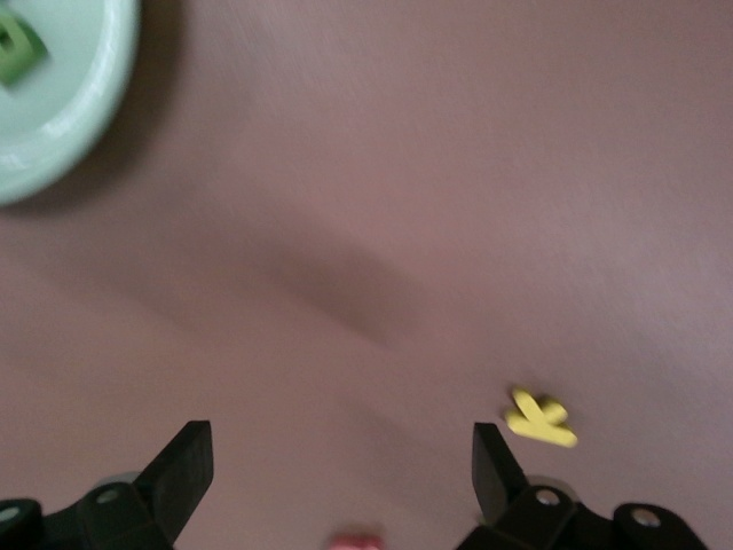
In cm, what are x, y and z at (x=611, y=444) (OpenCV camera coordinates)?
(12.5, 8.5, 22.9)

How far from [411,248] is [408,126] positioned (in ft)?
0.183

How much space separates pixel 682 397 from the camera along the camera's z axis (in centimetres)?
21.9

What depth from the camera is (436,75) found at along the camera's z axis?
0.194m

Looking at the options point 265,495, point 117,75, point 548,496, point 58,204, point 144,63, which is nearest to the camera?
point 548,496

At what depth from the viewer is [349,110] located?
0.202 m

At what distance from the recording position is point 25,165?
20.4 cm

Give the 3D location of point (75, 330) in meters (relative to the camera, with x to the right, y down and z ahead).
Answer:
(-0.164, 0.028, 0.244)

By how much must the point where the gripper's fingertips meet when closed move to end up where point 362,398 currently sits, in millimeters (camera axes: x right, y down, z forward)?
(6, 1, 73)

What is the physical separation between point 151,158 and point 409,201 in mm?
127

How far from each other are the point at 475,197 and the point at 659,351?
118 mm

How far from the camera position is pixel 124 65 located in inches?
7.21

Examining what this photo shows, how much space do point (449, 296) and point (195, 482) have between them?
5.34 inches

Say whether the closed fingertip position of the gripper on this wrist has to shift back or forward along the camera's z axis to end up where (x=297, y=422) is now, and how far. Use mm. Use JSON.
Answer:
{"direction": "forward", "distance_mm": 80}

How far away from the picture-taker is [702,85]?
7.29 inches

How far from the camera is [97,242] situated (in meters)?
0.230

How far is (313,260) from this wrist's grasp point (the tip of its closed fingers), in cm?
9.3

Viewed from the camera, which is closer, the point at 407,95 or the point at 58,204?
the point at 407,95

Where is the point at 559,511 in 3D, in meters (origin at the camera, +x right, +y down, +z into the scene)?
(0.043, 0.052, 0.099)

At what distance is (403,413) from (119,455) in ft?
0.566

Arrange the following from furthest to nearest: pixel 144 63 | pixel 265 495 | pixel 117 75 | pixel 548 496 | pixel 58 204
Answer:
pixel 265 495
pixel 58 204
pixel 144 63
pixel 117 75
pixel 548 496

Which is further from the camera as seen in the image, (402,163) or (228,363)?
(228,363)

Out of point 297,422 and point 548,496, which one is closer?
point 548,496

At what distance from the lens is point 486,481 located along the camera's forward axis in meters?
0.132

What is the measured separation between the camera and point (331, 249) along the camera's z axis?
0.717 feet

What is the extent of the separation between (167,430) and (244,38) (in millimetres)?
212

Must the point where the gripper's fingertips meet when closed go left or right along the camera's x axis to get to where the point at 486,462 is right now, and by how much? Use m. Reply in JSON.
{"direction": "right", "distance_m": 0.045}
